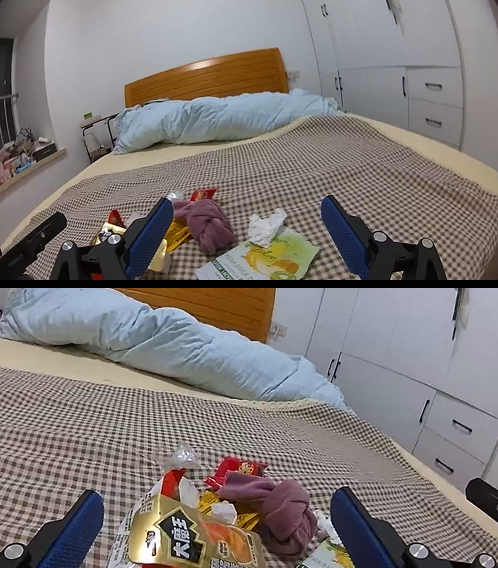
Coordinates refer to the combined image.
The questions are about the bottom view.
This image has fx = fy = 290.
Q: Does the rolled pale-blue duvet seen at (150, 347) stretch wider than 40 cm?
A: No
Q: Give the depth of the rolled pale-blue duvet seen at (150, 347) relative to the camera. A rough figure will do.
A: Approx. 89 cm
